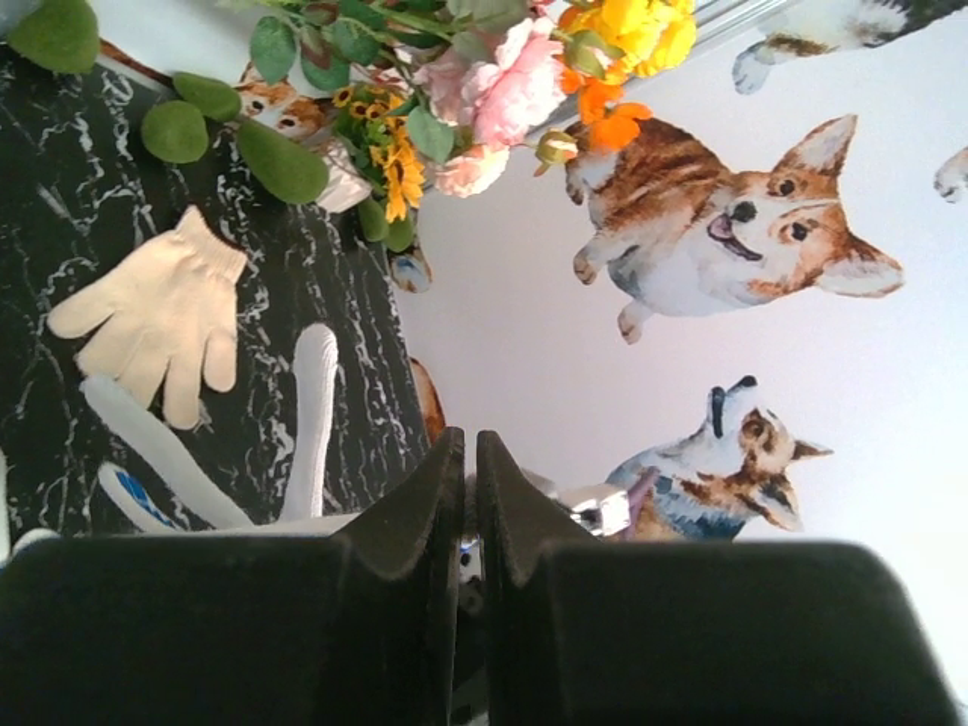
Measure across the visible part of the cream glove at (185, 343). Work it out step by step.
Physical span ≈ 13.3 cm
Endpoints: (124, 260), (221, 391)
Span in the image = √((221 - 124)² + (391 - 260)²) = 163 px
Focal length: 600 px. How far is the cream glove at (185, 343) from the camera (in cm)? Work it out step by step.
Distance from the camera = focal length · physical span / span in the image = 600 · 13.3 / 163 = 49.0 cm
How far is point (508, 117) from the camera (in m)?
0.34
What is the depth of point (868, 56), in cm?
64.2
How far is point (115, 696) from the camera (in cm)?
2.9
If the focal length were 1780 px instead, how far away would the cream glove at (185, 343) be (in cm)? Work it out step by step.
Distance from the camera = focal length · physical span / span in the image = 1780 · 13.3 / 163 = 145.2 cm
